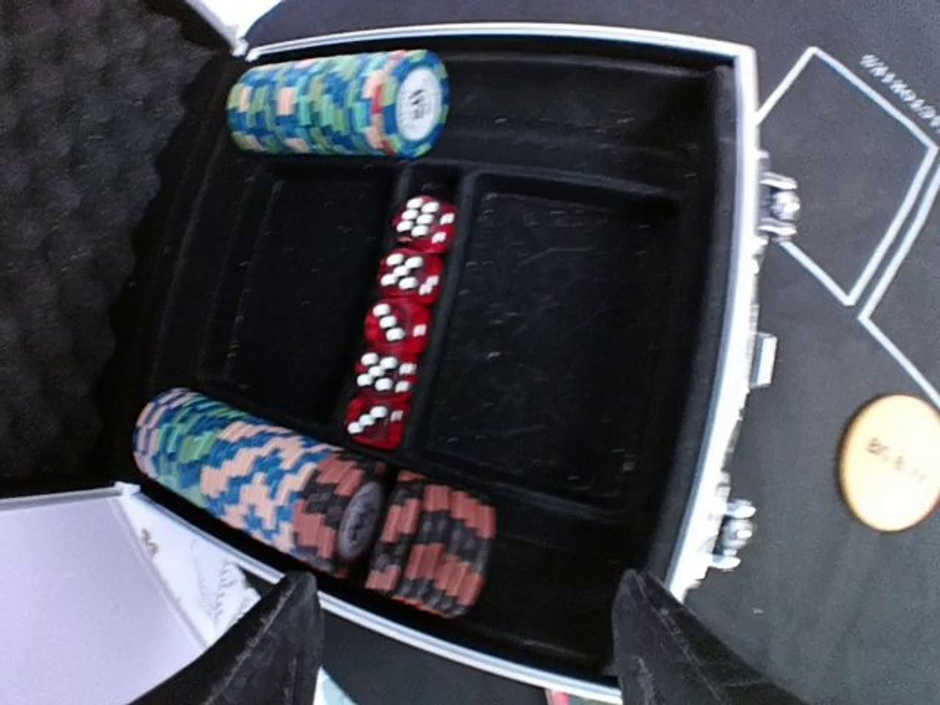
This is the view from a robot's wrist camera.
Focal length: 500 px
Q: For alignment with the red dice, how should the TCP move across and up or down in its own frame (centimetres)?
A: Left 2.2 cm; up 1.8 cm.
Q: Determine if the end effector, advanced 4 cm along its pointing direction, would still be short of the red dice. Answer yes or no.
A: Yes.
